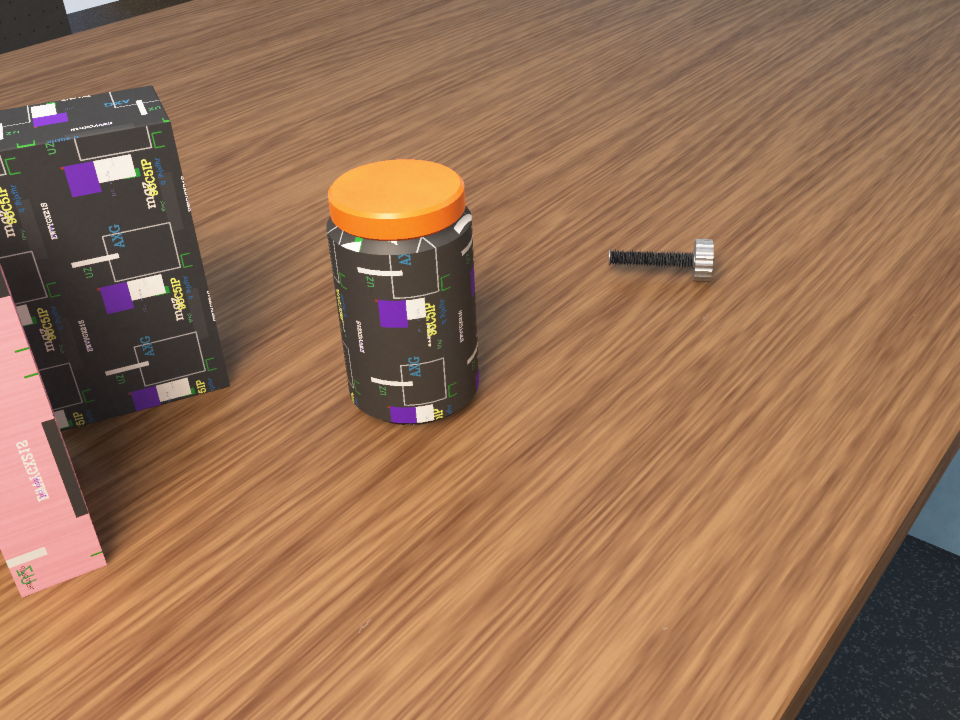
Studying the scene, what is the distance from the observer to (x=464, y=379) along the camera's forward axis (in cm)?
53.7

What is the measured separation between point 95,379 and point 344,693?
0.25m

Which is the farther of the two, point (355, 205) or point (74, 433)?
point (74, 433)

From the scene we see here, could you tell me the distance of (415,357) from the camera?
0.51 metres

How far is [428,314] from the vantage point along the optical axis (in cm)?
49.9

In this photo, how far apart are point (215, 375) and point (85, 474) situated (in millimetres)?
92

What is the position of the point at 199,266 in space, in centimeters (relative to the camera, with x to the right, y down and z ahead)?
(-15.4, -5.1, 53.3)

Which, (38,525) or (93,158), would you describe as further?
(93,158)

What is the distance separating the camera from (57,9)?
321.3 centimetres

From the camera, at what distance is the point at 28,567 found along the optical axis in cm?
44.1

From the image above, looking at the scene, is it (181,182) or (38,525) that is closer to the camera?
(38,525)

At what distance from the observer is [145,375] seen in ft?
1.81

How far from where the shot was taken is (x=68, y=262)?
1.647 ft

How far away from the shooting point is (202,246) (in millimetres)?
732

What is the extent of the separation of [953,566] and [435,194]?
5.016ft

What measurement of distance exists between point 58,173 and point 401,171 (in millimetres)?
169

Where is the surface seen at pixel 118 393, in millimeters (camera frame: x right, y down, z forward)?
(-205, 19, 552)
